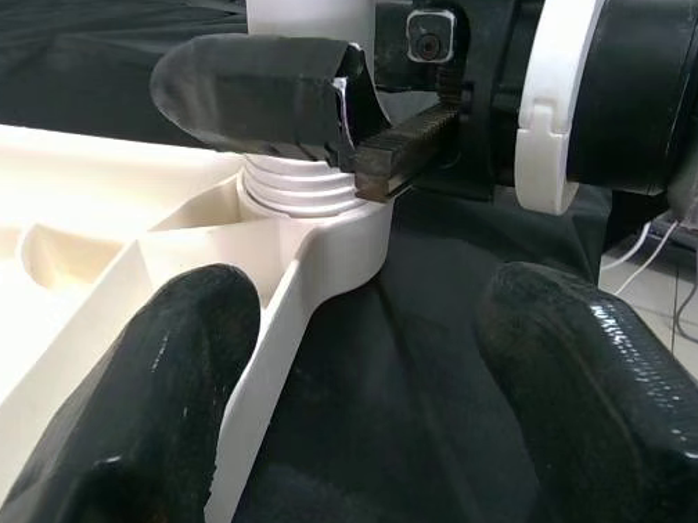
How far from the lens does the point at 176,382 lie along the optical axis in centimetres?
6.5

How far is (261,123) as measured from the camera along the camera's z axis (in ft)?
0.430

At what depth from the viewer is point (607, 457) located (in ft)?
0.212

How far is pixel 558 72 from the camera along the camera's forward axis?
0.116 meters

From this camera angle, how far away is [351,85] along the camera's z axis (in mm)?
117

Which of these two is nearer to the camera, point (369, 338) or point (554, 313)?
point (554, 313)

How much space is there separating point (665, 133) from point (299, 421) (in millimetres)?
128

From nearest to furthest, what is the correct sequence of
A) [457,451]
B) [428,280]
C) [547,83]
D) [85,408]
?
1. [85,408]
2. [547,83]
3. [457,451]
4. [428,280]

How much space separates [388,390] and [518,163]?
9.6cm

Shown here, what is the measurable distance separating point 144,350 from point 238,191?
0.439 feet

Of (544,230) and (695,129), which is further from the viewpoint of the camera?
(544,230)

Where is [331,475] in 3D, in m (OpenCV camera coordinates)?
(-0.005, 0.064, 0.166)

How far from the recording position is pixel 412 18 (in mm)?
135

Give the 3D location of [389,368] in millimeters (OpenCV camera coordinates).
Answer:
(14, 38, 200)

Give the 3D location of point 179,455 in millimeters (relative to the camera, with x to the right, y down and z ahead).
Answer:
(-19, 22, 62)

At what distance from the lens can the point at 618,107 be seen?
119 mm

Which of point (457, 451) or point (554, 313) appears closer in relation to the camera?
point (554, 313)

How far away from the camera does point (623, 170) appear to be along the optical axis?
126mm

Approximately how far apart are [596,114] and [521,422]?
70 mm

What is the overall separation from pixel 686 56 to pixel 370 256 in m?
0.117

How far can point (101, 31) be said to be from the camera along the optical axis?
43.3 centimetres

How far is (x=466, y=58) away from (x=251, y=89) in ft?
0.165

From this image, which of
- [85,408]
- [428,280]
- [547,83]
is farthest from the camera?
[428,280]
